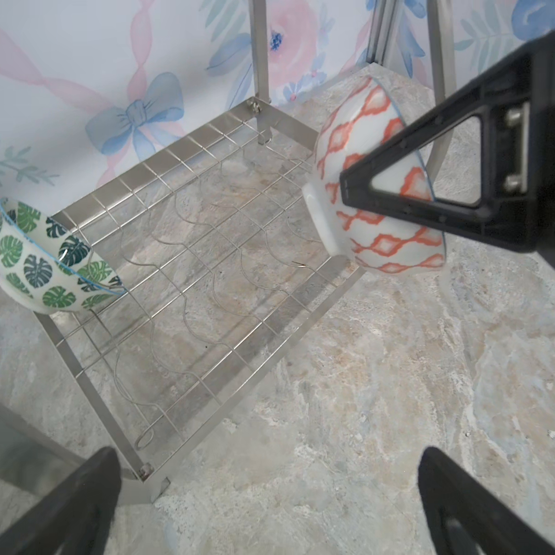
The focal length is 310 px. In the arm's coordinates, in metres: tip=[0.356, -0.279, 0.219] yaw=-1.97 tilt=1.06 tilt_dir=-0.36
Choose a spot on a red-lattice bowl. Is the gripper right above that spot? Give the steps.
Red-lattice bowl: pixel (373, 130)
Going straight down, the gripper lands at: (287, 493)
Gap right in the picture ≈ 0.052 m
Gap up in the picture ≈ 0.132 m
Picture right, in the arm's axes = (cos(yaw), sin(yaw)) = (cos(-1.97), sin(-1.97)) = (-0.389, -0.921)
Picture up, in the arm's axes = (-sin(yaw), cos(yaw)) = (0.921, -0.389)
Move = gap right · picture right + gap up · picture up = 0.052 · (-0.389, -0.921) + 0.132 · (0.921, -0.389) = (0.101, -0.099) m
New position = tip + move = (0.356, -0.279) + (0.101, -0.099) = (0.457, -0.378) m
Length of the move = √(0.101² + (-0.099)²) = 0.141 m
Lined up (within 0.02 m)? 0.141 ≥ 0.02, so no
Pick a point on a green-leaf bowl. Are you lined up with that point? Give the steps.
Green-leaf bowl: pixel (47, 259)
Going straight down, the gripper lands at: (287, 493)
Gap right in the picture ≈ -0.176 m
Gap up in the picture ≈ 0.140 m
Picture right, in the arm's axes = (cos(yaw), sin(yaw)) = (cos(-1.97), sin(-1.97)) = (-0.389, -0.921)
Picture up, in the arm's axes = (-sin(yaw), cos(yaw)) = (0.921, -0.389)
Move = gap right · picture right + gap up · picture up = -0.176 · (-0.389, -0.921) + 0.140 · (0.921, -0.389) = (0.197, 0.108) m
New position = tip + move = (0.356, -0.279) + (0.197, 0.108) = (0.553, -0.171) m
Length of the move = √(0.197² + 0.108²) = 0.225 m
Lined up (within 0.02 m)? 0.225 ≥ 0.02, so no
